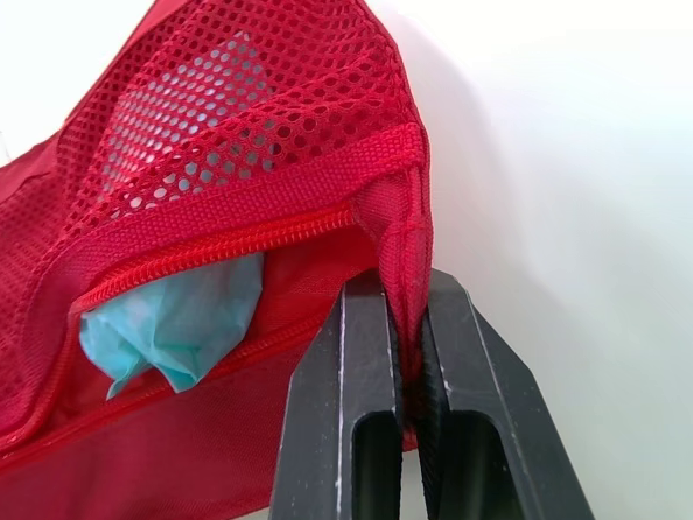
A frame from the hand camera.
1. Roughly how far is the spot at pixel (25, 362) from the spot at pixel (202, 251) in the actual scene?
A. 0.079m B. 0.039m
A.
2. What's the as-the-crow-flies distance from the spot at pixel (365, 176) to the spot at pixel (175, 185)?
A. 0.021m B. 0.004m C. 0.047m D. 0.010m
C.
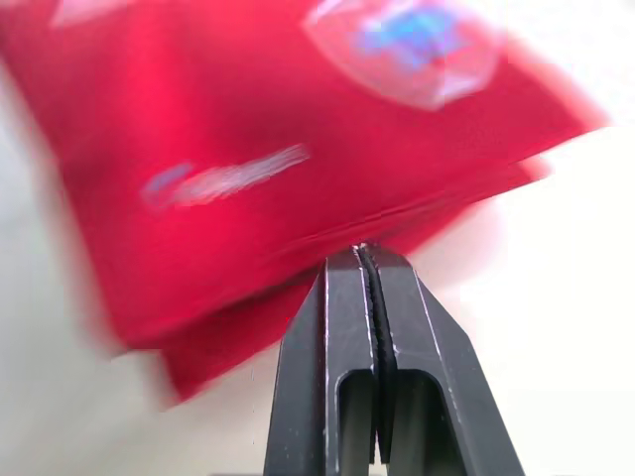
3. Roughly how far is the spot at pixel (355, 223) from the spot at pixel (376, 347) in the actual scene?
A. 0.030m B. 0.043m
B.
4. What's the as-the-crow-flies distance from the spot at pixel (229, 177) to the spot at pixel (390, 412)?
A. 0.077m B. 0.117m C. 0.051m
A.
